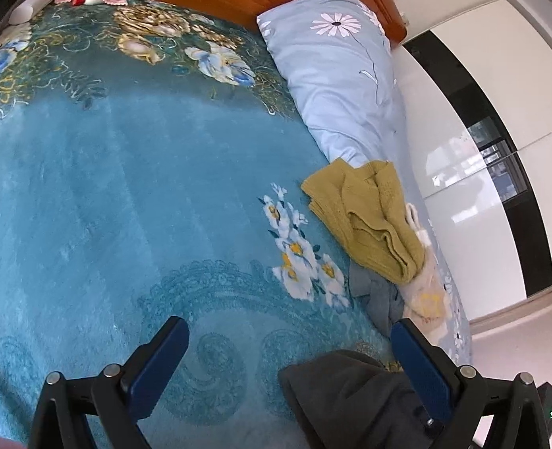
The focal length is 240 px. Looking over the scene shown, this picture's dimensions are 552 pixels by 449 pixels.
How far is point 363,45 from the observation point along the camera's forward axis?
0.598 meters

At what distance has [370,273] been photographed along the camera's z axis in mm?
397

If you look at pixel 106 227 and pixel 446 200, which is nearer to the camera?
pixel 106 227

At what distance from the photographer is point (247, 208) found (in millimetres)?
331

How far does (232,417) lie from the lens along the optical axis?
0.184 meters

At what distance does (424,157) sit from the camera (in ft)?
4.353

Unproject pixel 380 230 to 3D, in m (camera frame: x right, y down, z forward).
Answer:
(0.188, 0.009, 0.413)

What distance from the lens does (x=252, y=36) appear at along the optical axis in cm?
66.2

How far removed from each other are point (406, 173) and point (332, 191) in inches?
25.83

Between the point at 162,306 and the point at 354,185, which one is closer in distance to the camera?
the point at 162,306

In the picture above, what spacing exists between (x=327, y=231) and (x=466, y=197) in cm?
132.2

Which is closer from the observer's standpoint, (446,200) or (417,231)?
(417,231)

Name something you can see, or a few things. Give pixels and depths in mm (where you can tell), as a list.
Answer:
- light blue flowered pillow (338, 78): 585 mm
- blue floral blanket (105, 189): 200 mm
- olive knit sweater (367, 221): 426 mm
- dark grey garment (359, 408)

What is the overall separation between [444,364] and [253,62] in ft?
2.395

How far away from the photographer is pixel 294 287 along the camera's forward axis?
1.061 feet

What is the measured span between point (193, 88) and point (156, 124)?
0.135 meters

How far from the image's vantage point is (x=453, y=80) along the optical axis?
49.11 inches

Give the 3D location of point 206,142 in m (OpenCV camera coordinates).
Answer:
(-0.101, -0.120, 0.331)
